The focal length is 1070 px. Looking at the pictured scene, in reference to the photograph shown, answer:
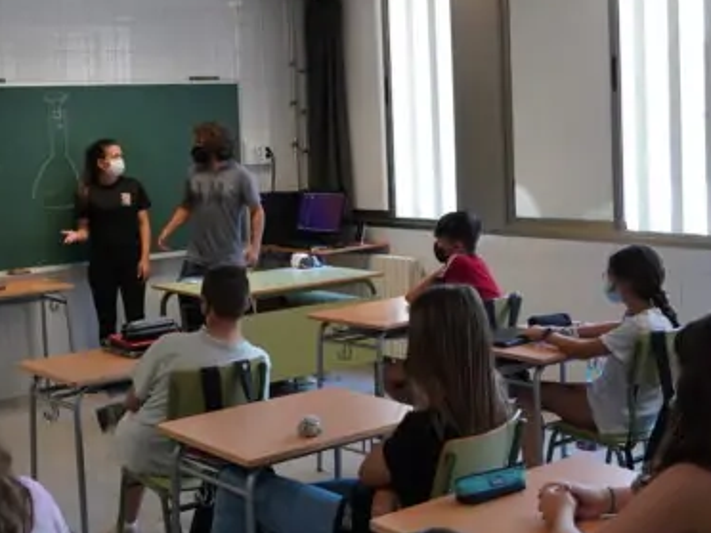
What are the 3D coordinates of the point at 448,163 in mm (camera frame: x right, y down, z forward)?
(628, -708, 7337)

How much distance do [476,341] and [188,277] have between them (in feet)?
13.5

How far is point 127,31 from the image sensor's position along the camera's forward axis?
7.21 meters

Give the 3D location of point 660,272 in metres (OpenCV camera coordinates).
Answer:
(1.13, 0.02, 4.09)

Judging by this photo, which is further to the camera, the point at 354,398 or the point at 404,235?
the point at 404,235

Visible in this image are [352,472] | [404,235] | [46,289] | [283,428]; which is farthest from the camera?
[404,235]

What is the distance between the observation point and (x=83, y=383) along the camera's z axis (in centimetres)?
384

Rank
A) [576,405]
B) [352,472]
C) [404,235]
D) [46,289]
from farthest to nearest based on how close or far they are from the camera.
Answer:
[404,235] > [46,289] > [352,472] > [576,405]

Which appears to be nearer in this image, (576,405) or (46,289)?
(576,405)

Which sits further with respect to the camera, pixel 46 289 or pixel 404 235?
pixel 404 235

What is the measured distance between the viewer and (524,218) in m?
6.75

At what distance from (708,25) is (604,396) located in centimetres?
251

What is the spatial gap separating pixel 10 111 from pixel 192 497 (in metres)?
3.25

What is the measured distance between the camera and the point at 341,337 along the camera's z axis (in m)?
5.47

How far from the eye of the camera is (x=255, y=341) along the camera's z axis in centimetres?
533

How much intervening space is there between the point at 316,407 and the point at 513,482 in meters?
0.96

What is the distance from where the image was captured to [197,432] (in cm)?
309

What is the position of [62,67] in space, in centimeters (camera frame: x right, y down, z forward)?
(-195, -132, 690)

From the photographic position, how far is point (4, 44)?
262 inches

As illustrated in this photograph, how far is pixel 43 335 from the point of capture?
694cm

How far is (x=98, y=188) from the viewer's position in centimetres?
673

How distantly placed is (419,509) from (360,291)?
5194mm

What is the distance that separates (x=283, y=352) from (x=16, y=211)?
92.6 inches
